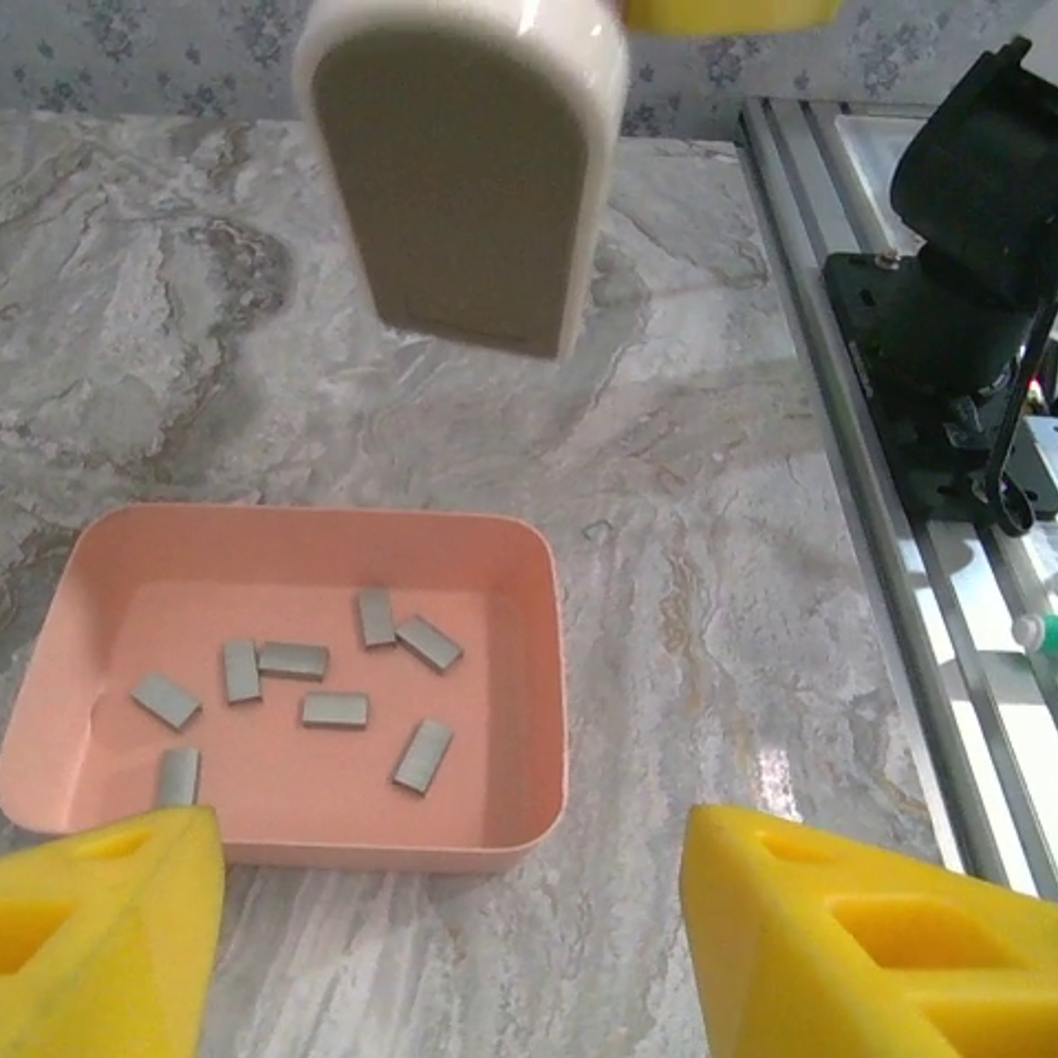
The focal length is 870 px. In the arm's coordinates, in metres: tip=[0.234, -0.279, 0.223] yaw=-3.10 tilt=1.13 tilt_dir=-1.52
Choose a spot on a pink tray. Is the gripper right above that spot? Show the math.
Pink tray: pixel (166, 583)
Going straight down, the gripper lands: below the picture
Gap right in the picture ≈ -0.124 m
Gap up in the picture ≈ 0.182 m
Picture right, in the arm's axes = (cos(yaw), sin(yaw)) = (cos(-3.10), sin(-3.10)) = (-0.999, -0.042)
Picture up, in the arm's axes = (-sin(yaw), cos(yaw)) = (0.042, -0.999)
Move = gap right * picture right + gap up * picture up = -0.124 * (-0.999, -0.042) + 0.182 * (0.042, -0.999) = (0.132, -0.177) m
Target = tip + move = (0.234, -0.279) + (0.132, -0.177) = (0.366, -0.456) m
Distance to move = sqrt(0.132^2 + (-0.177)^2) = 0.221 m
Lined up (within 0.02 m)? 0.221 >= 0.02, so no
